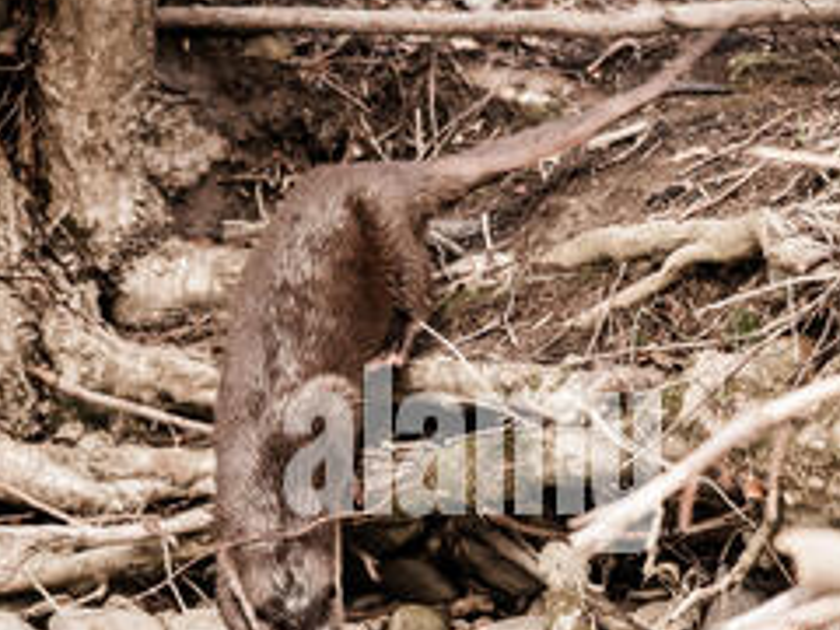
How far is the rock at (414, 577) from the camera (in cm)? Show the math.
Edges: (379, 578), (456, 589)
Real size ≈ 19.8 cm
Size in the image = √((456 − 379)² + (589 − 578)²) = 78 px
Focal length ≈ 1940 px
Depth = focal length × real size ÷ size in the image = 1940 × 19.8 ÷ 78 = 492.5 cm
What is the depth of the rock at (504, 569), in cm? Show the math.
Edges: (456, 540), (534, 596)
Real size ≈ 23.9 cm
Size in the image = √((534 − 456)² + (596 − 540)²) = 96 px
Depth = focal length × real size ÷ size in the image = 1940 × 23.9 ÷ 96 = 483.0 cm
